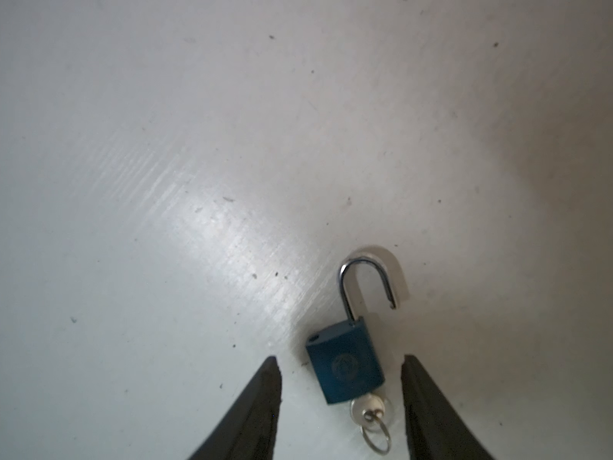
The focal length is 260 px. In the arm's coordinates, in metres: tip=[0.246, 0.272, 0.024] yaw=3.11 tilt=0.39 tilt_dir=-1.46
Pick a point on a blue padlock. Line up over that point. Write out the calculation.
Blue padlock: at (344, 368)
Where the gripper would land: (339, 361)
Error right in the picture ≈ 0.002 m
Error up in the picture ≈ -0.002 m
Picture right, in the arm's axes = (cos(yaw), sin(yaw)) = (cos(3.11), sin(3.11)) = (-1.000, 0.032)
Picture up, in the arm's axes = (-sin(yaw), cos(yaw)) = (-0.032, -1.000)
Move = error right × picture right + error up × picture up = 0.002 × (-1.000, 0.032) + (-0.002) × (-0.032, -1.000) = (-0.002, 0.002) m
Target = tip + move = (0.246, 0.272) + (-0.002, 0.002) = (0.244, 0.274) m
Length of the move = √((-0.002)² + 0.002²) = 0.003 m
Lined up before the move (within 0.02 m)? 0.003 < 0.02, so yes
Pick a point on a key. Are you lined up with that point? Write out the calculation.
Key: at (367, 410)
Where the gripper would land: (339, 361)
Error right in the picture ≈ 0.012 m
Error up in the picture ≈ -0.026 m
Picture right, in the arm's axes = (cos(yaw), sin(yaw)) = (cos(3.11), sin(3.11)) = (-1.000, 0.032)
Picture up, in the arm's axes = (-sin(yaw), cos(yaw)) = (-0.032, -1.000)
Move = error right × picture right + error up × picture up = 0.012 × (-1.000, 0.032) + (-0.026) × (-0.032, -1.000) = (-0.011, 0.026) m
Target = tip + move = (0.246, 0.272) + (-0.011, 0.026) = (0.235, 0.298) m
Length of the move = √((-0.011)² + 0.026²) = 0.028 m
Lined up (within 0.02 m)? 0.028 ≥ 0.02, so no
